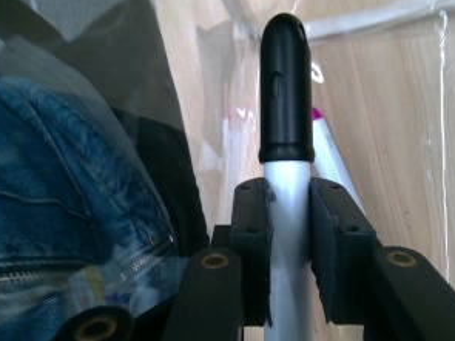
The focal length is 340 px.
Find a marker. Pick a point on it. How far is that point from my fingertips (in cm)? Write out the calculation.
Where the fingertips would meet: pixel (285, 201), depth ≈ 11.2 cm
Marker: pixel (327, 162), depth ≈ 18.6 cm
Forward = object depth - fingertip depth = 18.6 - 11.2 = 7.4 cm
Right of the fingertips ≈ 2.9 cm
Down from the fingertips ≈ -1.7 cm
Straight-line distance = √(forward² + right² + down²) = √(7.4² + 2.9² + (-1.7)²) = 8.1 cm
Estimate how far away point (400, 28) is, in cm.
18.7
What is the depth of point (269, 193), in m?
0.102
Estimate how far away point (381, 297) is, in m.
0.065
